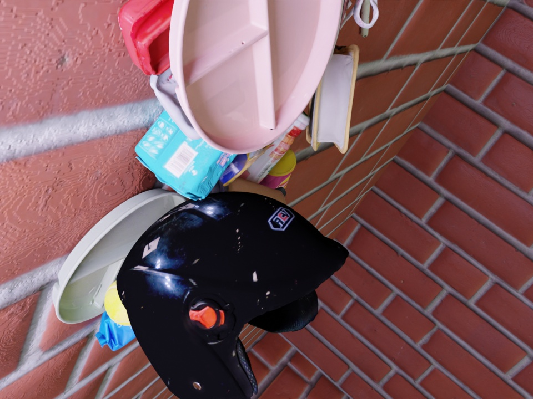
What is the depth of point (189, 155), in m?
0.533
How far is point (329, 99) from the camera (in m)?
0.798
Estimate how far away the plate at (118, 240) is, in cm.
69.2
